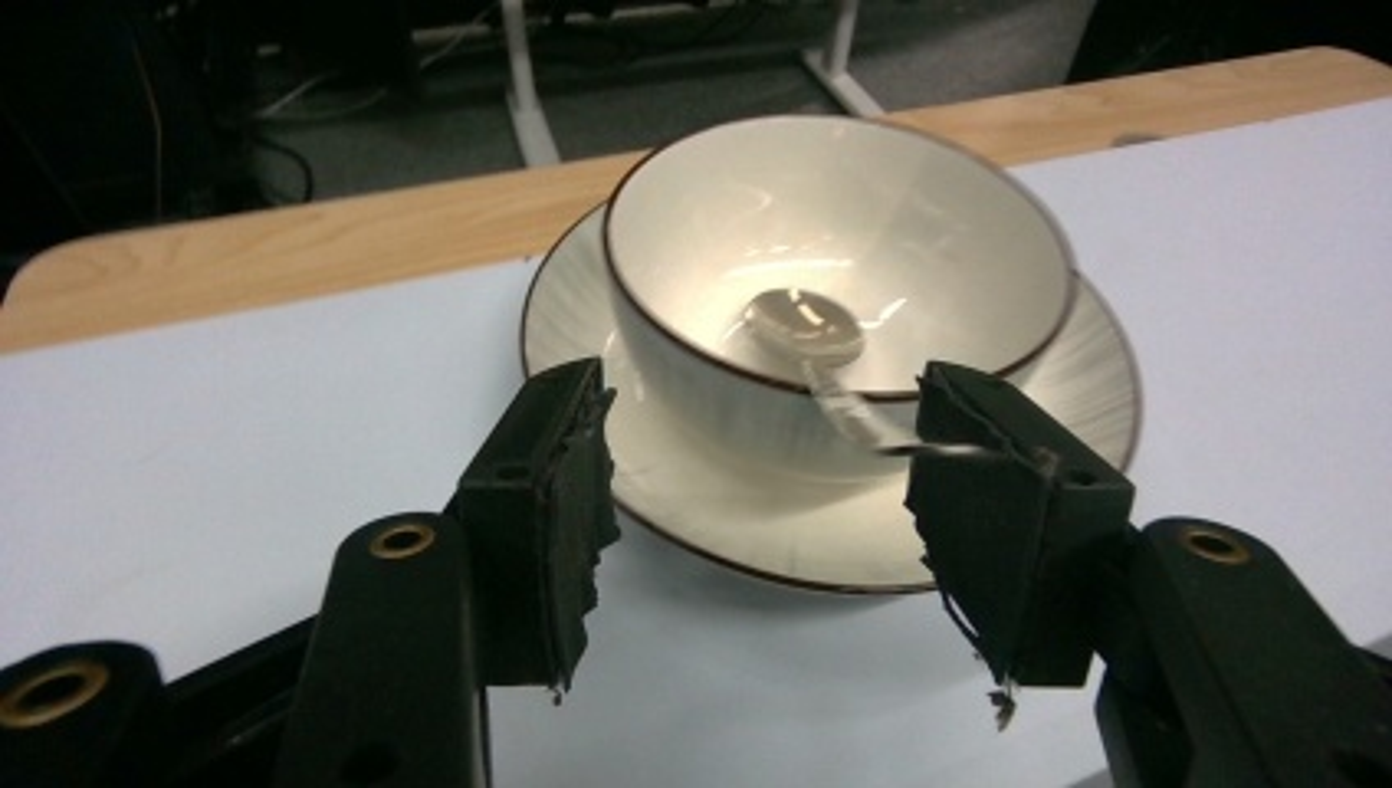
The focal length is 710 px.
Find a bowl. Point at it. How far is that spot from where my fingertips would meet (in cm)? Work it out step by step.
Where the fingertips would meet: at (760, 435), depth ≈ 11.2 cm
Bowl: at (842, 208), depth ≈ 21.2 cm
Ahead = object depth − fingertip depth = 21.2 − 11.2 = 10.0 cm
Right of the fingertips ≈ 3.4 cm
Down from the fingertips ≈ -6.2 cm
Straight-line distance = √(ahead² + right² + down²) = √(10.0² + 3.4² + (-6.2)²) = 12.2 cm
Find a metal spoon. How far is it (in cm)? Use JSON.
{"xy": [805, 326], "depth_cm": 21.2}
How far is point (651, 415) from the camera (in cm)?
20.9
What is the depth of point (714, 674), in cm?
17.2
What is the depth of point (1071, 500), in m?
0.072
